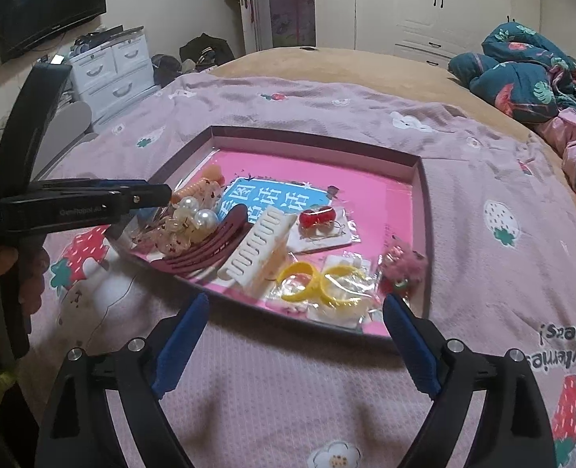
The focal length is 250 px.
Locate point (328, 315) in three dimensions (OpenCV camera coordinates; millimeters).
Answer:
(28, 57, 164)

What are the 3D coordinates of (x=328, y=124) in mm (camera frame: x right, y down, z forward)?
(64, -176, 360)

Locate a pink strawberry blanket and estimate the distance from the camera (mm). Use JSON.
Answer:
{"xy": [497, 167], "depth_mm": 288}

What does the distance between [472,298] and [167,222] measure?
292 millimetres

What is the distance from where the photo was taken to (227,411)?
0.446 feet

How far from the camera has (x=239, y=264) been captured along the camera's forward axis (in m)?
0.180

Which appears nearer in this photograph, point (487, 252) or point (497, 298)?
point (497, 298)

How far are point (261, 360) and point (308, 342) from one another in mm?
37

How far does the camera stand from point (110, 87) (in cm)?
90.8

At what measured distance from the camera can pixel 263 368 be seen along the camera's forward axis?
160 millimetres

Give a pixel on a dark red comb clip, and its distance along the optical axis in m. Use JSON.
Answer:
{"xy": [213, 251], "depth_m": 0.206}

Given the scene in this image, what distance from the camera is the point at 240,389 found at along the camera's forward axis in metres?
0.149

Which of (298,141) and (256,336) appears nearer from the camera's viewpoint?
(256,336)

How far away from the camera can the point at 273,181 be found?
0.288m

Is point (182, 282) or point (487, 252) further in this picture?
point (487, 252)

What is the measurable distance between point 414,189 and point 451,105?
1.202ft

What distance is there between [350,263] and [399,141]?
0.244 m

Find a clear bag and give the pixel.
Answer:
(317, 282)

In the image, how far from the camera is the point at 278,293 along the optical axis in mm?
191

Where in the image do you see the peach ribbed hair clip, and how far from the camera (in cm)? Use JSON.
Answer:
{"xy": [194, 187], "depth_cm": 22.9}

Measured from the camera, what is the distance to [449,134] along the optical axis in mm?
360

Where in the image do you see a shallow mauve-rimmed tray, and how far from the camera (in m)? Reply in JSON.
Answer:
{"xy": [313, 138], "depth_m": 0.300}
